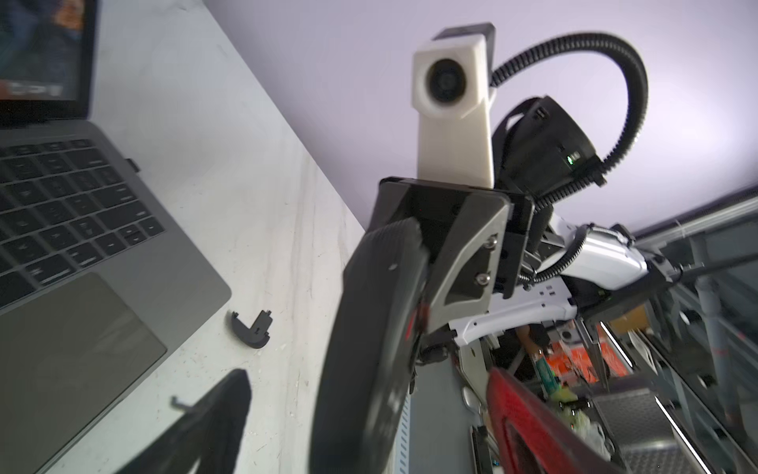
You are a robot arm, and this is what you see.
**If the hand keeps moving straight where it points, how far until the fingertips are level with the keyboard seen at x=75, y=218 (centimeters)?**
14.6 cm

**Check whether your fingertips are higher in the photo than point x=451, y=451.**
yes

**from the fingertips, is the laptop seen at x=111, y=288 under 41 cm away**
yes

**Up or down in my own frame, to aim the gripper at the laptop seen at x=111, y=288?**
down

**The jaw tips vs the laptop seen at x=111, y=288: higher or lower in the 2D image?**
lower

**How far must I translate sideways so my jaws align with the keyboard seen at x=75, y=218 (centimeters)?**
left: 25.5 cm

